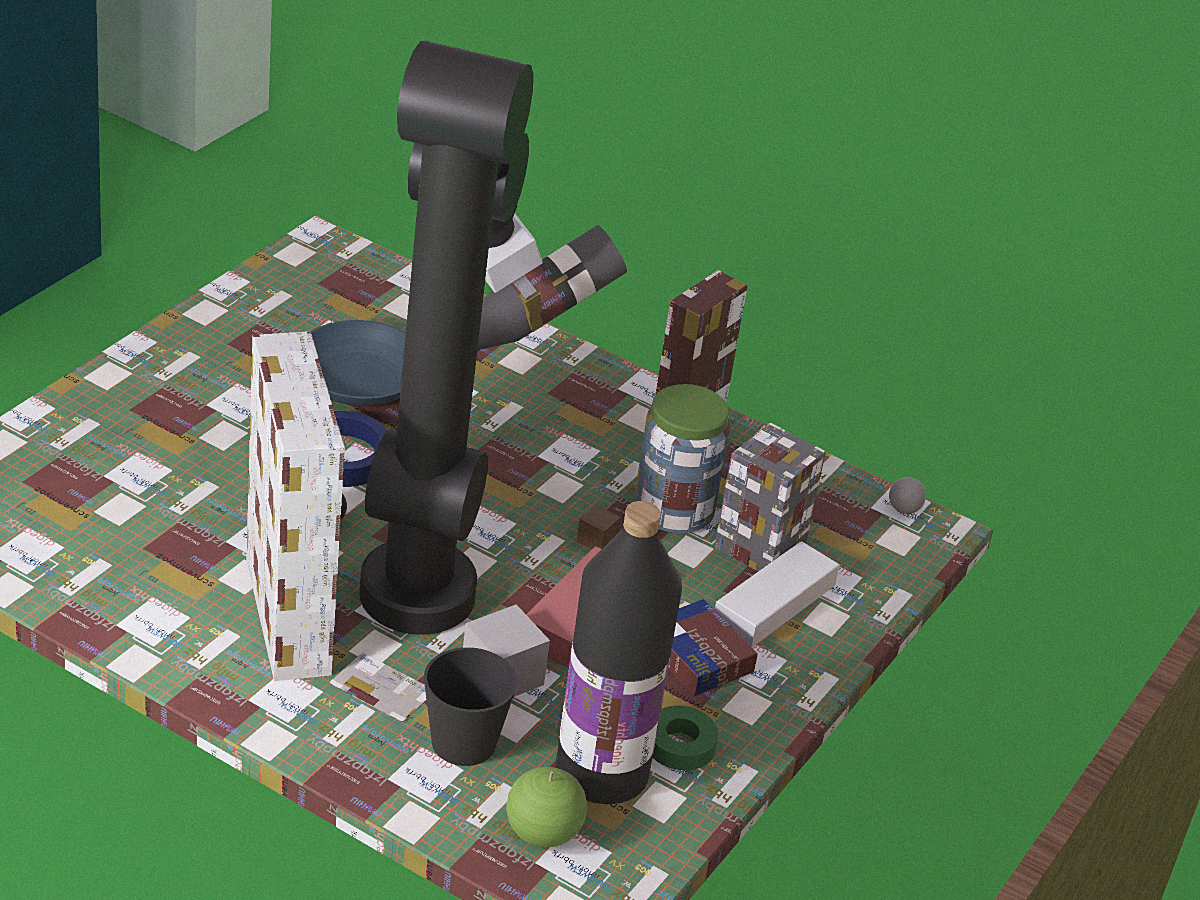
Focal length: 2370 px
Q: Tell me the distance between the camera and the bowl located at [360, 361].
A: 2.67 meters
Q: Figure out whether the block located at [777, 592] or point [656, 365] is nearer the camera.
A: The block located at [777, 592]
Q: Quick check: how far is the bowl located at [360, 361] from the block located at [777, 592]?
A: 0.58 meters
Q: Estimate depth: the box located at [768, 496].
A: 2.40 meters
Q: How far is point [782, 487] located from the box located at [768, 496]?
A: 0.02 meters
Q: is the camera less than 6 meters away from point [782, 117]
(yes/no)
A: Yes
Q: Estimate the distance that separates point [773, 62] and point [1138, 108].
A: 0.80 meters
